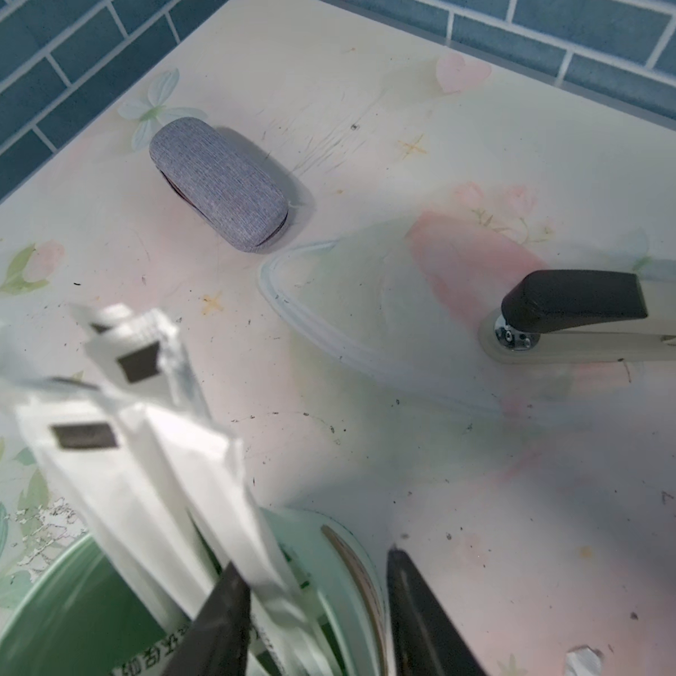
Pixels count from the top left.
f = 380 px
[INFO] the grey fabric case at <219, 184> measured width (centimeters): 5.9
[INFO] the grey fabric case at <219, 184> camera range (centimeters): 31.6
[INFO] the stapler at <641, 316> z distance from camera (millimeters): 205
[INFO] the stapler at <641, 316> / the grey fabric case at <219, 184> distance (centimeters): 29.8
